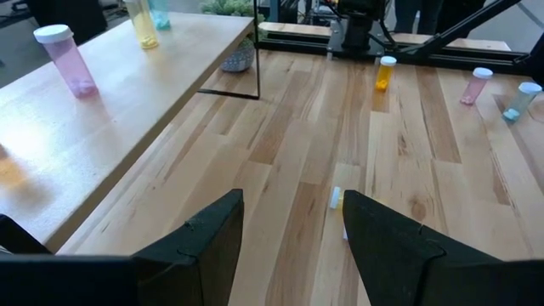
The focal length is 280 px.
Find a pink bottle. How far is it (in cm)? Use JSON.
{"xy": [65, 59], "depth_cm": 24.6}
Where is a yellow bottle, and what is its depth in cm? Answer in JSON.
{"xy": [139, 20], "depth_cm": 32.3}
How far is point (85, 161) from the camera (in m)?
0.207
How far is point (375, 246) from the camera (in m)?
0.081
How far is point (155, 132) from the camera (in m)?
0.240
